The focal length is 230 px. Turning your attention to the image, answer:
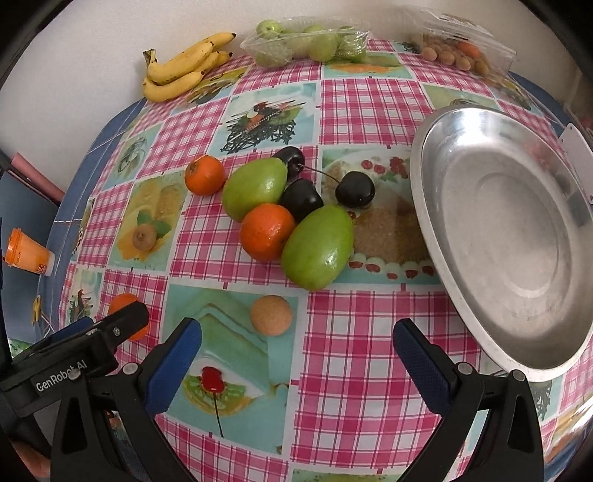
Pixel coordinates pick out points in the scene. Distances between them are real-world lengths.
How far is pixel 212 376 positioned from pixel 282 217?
0.390 ft

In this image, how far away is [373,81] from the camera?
0.199 meters

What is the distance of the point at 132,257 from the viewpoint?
19.5cm

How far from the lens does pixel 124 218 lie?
0.222 m

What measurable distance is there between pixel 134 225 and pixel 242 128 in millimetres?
163

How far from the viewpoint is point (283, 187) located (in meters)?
0.150

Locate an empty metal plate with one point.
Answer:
(508, 237)

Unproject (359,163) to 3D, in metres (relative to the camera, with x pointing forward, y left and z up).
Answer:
(0.167, -0.051, 0.073)

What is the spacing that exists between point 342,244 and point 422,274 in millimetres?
60

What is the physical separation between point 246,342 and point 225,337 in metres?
0.017

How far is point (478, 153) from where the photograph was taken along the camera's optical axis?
142mm

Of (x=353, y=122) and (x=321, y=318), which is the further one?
(x=353, y=122)

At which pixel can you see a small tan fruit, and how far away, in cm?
(271, 315), 12.6 cm

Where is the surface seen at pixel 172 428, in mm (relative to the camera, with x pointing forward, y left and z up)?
(126, 102, -144)

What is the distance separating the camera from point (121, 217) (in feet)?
0.741

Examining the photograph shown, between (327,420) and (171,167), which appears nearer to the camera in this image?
(327,420)

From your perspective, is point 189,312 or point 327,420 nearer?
point 327,420

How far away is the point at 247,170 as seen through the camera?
145 millimetres

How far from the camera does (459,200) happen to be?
0.137m
